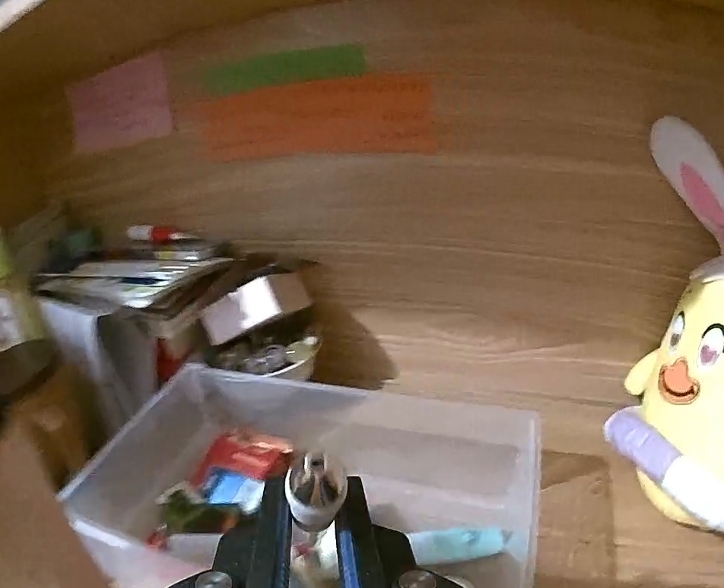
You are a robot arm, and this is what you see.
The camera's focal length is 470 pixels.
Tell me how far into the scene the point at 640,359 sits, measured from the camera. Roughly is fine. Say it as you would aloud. Thirty-five centimetres.
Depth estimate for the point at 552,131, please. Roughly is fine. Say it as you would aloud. Thirty-two centimetres.
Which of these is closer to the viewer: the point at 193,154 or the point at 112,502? The point at 112,502.
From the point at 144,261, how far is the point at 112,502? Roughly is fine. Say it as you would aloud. Twenty-two centimetres.
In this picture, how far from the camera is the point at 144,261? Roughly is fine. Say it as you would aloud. Forty centimetres.
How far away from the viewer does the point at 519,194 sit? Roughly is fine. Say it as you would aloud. Thirty-five centimetres.
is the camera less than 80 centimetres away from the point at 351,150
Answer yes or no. Yes.
